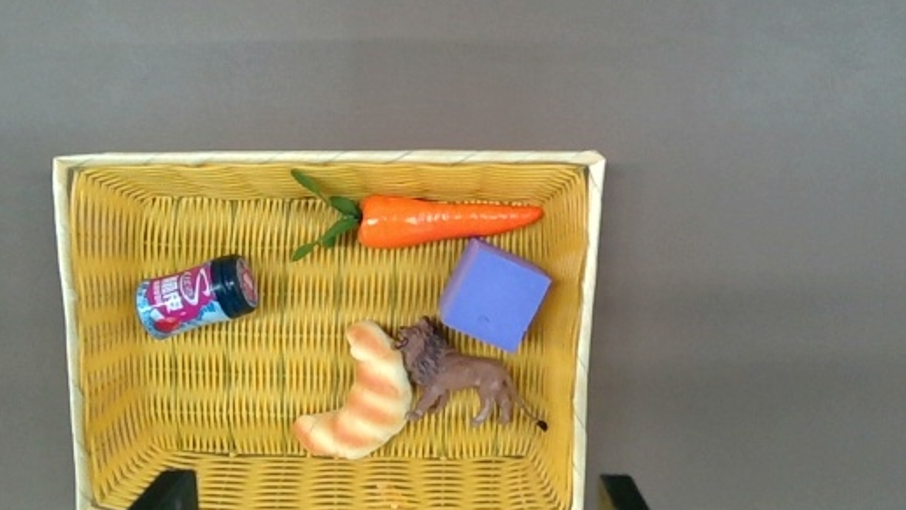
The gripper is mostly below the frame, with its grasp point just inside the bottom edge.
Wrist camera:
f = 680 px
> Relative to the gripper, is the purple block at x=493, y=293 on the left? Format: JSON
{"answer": false}
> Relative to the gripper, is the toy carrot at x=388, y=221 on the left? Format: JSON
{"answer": true}
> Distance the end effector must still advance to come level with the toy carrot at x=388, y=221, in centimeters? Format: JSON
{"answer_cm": 35.3}
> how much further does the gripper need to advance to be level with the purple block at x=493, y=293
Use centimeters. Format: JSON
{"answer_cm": 32.7}
